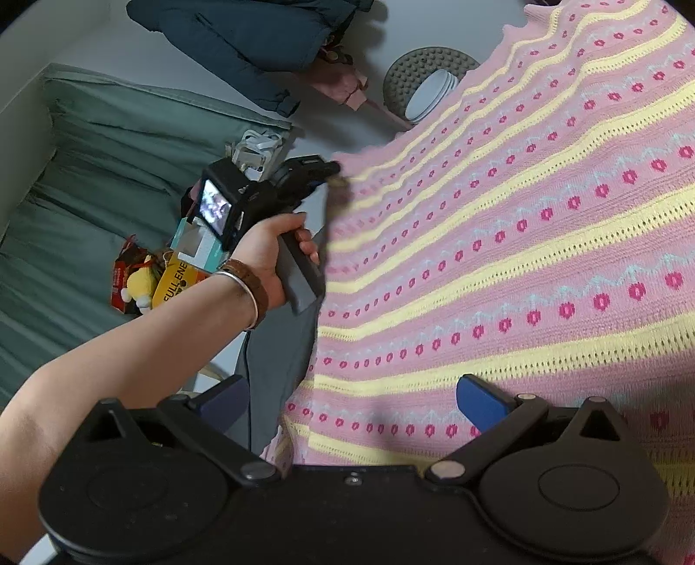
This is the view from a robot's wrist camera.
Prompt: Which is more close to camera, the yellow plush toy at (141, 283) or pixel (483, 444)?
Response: Pixel (483, 444).

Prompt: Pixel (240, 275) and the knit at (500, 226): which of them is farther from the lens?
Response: Pixel (240, 275), by depth.

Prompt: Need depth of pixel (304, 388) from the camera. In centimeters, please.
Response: Estimated at 33.5 centimeters.

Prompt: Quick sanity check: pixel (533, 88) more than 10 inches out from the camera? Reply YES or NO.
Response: NO.

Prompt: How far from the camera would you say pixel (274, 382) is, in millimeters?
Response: Roughly 458 millimeters from the viewpoint.

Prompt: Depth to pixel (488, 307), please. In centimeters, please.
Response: Somewhere near 15.3 centimeters.

